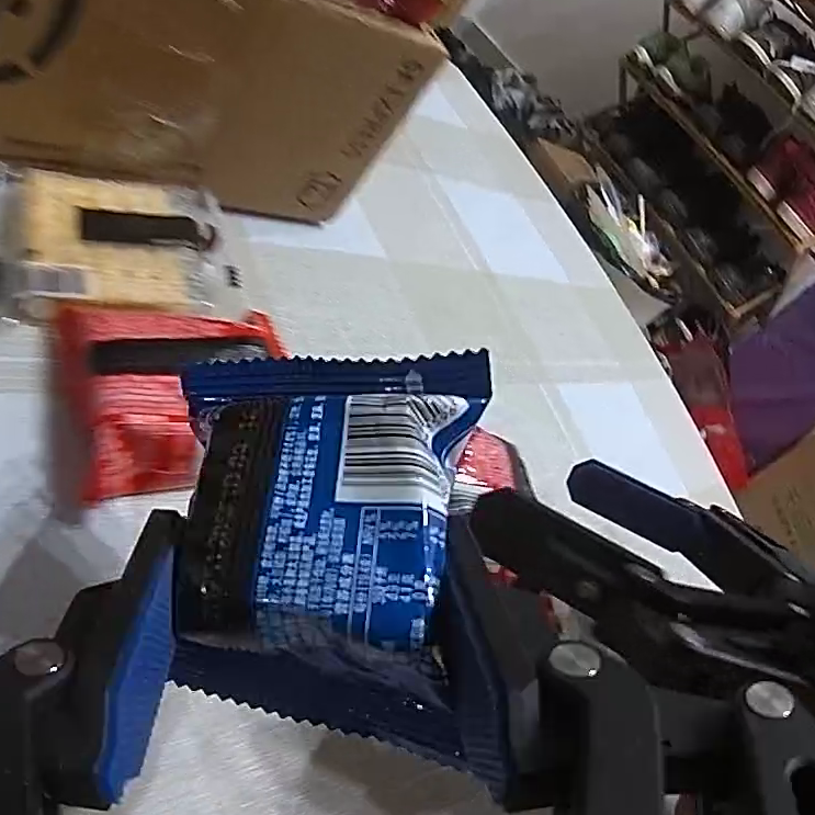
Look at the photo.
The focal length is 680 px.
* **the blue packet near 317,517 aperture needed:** 5 centimetres.
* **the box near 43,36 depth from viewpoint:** 19 centimetres.
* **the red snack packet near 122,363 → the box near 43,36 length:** 11 centimetres.
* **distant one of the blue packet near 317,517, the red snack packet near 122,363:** The red snack packet.
